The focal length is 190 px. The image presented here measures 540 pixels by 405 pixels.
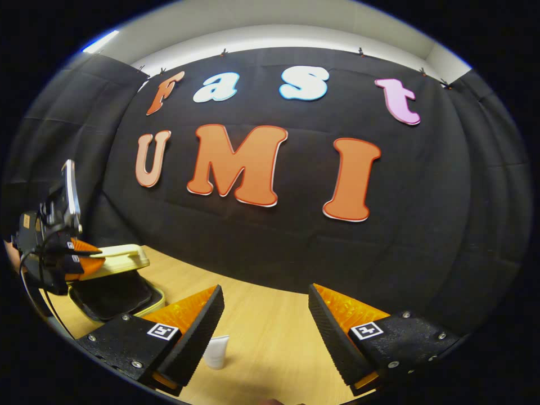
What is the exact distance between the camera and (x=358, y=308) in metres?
0.09

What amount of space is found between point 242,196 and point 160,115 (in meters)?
0.62

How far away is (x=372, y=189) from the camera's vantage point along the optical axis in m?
0.51

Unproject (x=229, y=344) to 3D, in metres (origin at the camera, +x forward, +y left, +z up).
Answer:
(0.310, 0.095, -0.384)

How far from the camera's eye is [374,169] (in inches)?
19.60

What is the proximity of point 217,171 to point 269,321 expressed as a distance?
22.40 inches

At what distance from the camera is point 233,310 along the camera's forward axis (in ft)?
1.55

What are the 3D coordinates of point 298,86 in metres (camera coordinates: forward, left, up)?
(0.521, -0.102, 0.459)

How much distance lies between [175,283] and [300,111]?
79.8 centimetres

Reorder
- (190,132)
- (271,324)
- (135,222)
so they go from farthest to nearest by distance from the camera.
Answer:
1. (135,222)
2. (190,132)
3. (271,324)

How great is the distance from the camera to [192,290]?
21.15 inches

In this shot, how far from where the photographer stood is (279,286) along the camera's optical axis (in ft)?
2.06

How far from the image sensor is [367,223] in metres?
0.52

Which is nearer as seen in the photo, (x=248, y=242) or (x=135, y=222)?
(x=248, y=242)

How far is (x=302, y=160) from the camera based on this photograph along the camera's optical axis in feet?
1.78

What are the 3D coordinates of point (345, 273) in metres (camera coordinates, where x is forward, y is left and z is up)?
(0.559, -0.265, -0.267)

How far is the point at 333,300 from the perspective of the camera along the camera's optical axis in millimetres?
106

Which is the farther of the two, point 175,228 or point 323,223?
point 175,228

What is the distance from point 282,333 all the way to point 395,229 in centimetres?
50.0

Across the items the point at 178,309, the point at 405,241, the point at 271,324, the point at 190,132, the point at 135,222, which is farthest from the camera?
the point at 135,222

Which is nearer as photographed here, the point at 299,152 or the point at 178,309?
the point at 178,309

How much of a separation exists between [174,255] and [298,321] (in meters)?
0.61

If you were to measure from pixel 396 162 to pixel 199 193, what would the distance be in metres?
0.68
